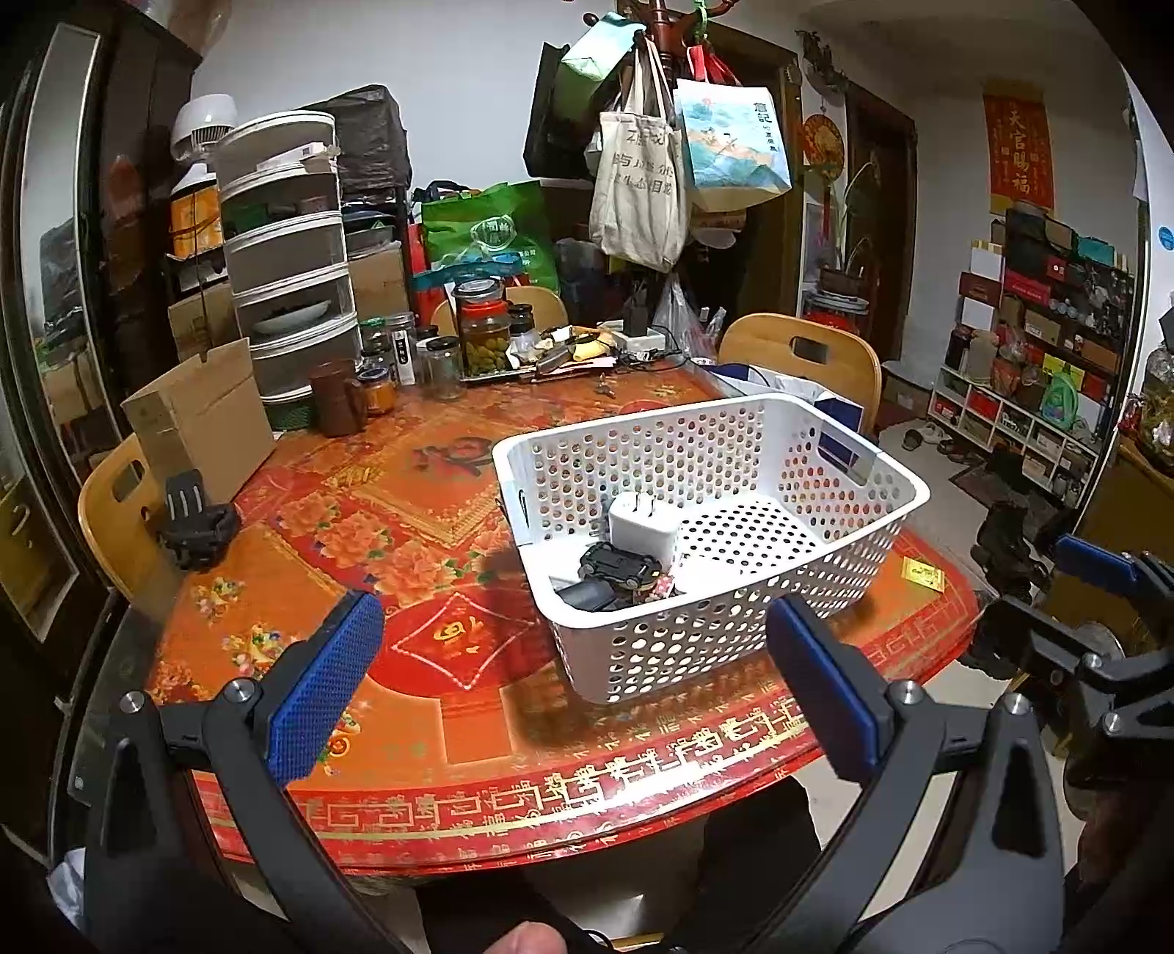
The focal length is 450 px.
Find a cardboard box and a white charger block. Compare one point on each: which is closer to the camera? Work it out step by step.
Cardboard box: at (376, 276), depth ≈ 103.5 cm
White charger block: at (642, 525), depth ≈ 33.0 cm
Depths: 33.0 < 103.5
Closer to the camera: white charger block
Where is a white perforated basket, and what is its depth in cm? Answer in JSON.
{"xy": [760, 485], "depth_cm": 46.7}
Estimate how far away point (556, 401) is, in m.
0.751
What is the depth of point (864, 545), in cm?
25.4
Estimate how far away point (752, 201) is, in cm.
89.1
